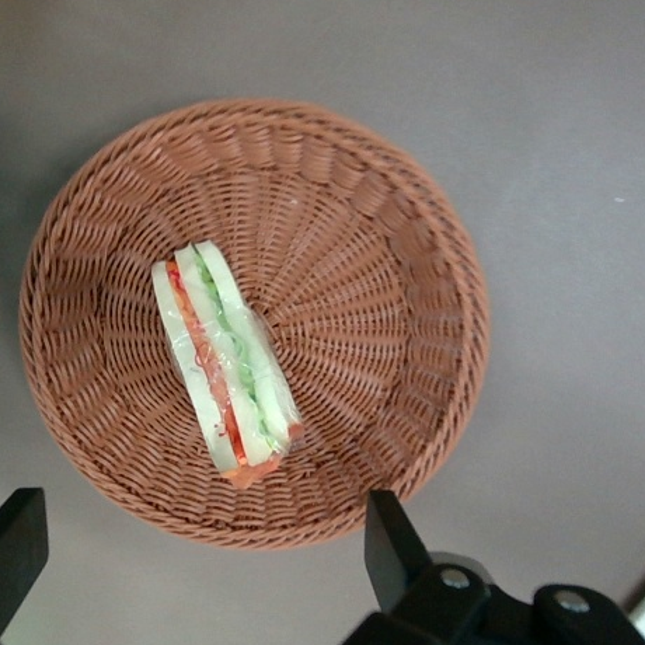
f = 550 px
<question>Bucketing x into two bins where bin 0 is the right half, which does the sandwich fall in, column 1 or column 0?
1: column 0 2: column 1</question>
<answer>2</answer>
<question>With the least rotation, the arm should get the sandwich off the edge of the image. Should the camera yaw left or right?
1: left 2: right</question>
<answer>2</answer>
